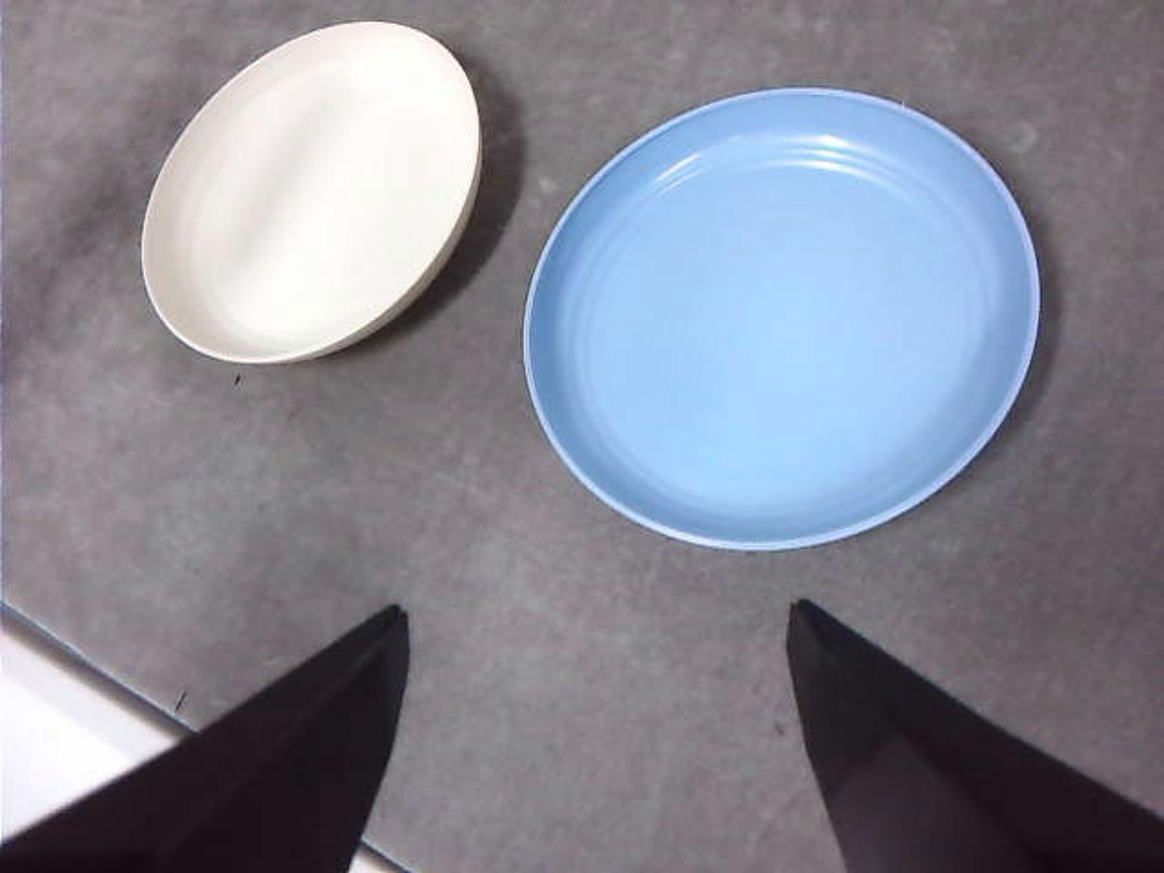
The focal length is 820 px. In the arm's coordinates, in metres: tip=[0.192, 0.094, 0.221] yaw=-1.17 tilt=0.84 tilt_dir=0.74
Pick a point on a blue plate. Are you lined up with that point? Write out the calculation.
Blue plate: pixel (782, 313)
Going straight down, the gripper lands at: (786, 729)
Gap right in the picture ≈ 0.014 m
Gap up in the picture ≈ 0.162 m
Picture right, in the arm's axes = (cos(yaw), sin(yaw)) = (cos(-1.17), sin(-1.17)) = (0.390, -0.921)
Picture up, in the arm's axes = (-sin(yaw), cos(yaw)) = (0.921, 0.390)
Move = gap right × picture right + gap up × picture up = 0.014 × (0.390, -0.921) + 0.162 × (0.921, 0.390) = (0.155, 0.050) m
New position = tip + move = (0.192, 0.094) + (0.155, 0.050) = (0.347, 0.144) m
Length of the move = √(0.155² + 0.050²) = 0.163 m
Lined up (within 0.02 m)? 0.163 ≥ 0.02, so no
